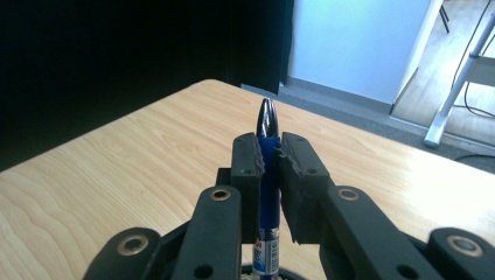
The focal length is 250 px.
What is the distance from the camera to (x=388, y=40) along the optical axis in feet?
4.75

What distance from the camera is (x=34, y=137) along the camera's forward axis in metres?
0.90

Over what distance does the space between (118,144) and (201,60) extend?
3.661 feet

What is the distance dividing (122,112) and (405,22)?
152.0cm

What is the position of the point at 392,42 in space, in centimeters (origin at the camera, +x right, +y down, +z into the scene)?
(83.1, -55.4, 143.7)

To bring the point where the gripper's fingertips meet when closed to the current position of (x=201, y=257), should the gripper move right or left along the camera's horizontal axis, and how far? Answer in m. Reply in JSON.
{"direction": "left", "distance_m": 0.018}

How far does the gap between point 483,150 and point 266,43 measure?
129.5 cm

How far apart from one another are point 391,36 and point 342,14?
1.016ft

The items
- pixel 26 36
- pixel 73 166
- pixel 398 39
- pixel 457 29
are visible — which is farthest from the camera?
pixel 457 29

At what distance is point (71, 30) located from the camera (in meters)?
0.89

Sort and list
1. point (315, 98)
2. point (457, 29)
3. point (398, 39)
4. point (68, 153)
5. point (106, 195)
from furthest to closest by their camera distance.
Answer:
point (457, 29)
point (315, 98)
point (398, 39)
point (68, 153)
point (106, 195)

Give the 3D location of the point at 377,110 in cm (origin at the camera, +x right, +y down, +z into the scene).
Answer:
(85.8, -19.3, 166.0)

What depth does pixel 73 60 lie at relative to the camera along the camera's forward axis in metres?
0.92

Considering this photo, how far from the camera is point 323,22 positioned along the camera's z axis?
160.6 centimetres

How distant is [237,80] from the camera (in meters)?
1.62

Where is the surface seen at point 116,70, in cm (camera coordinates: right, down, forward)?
(-54.6, -28.9, 105.3)

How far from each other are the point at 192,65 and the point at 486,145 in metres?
1.66

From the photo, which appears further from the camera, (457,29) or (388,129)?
(457,29)

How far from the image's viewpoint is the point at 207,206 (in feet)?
0.21

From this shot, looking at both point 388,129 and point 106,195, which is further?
point 388,129

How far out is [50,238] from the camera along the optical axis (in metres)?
0.26

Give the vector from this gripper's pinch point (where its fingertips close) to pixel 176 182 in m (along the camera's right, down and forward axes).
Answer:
(-0.096, 0.047, 0.205)

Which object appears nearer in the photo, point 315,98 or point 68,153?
point 68,153

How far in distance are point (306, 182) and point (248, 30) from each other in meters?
1.46

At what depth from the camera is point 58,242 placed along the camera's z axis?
0.25 m

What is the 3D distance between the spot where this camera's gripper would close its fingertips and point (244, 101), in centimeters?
38.6

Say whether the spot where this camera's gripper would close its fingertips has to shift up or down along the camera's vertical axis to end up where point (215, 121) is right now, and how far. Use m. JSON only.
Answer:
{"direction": "up", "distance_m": 0.037}
